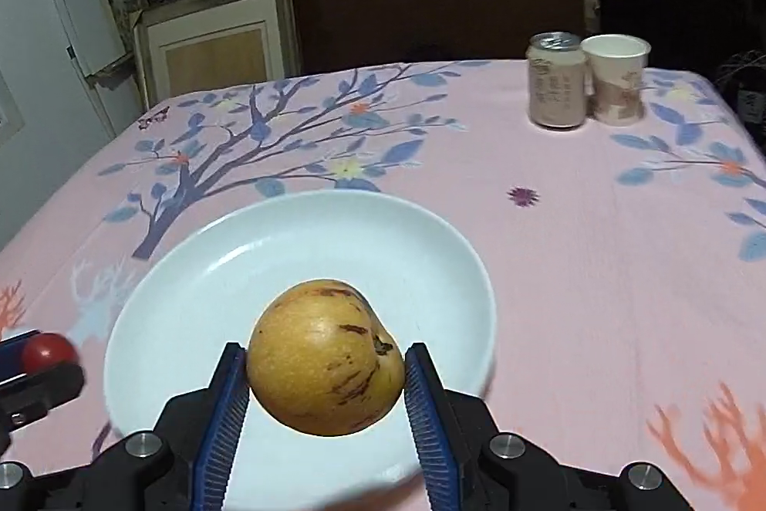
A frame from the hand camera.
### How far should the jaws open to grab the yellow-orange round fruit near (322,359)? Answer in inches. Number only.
1.4

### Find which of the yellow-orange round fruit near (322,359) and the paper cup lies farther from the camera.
paper cup

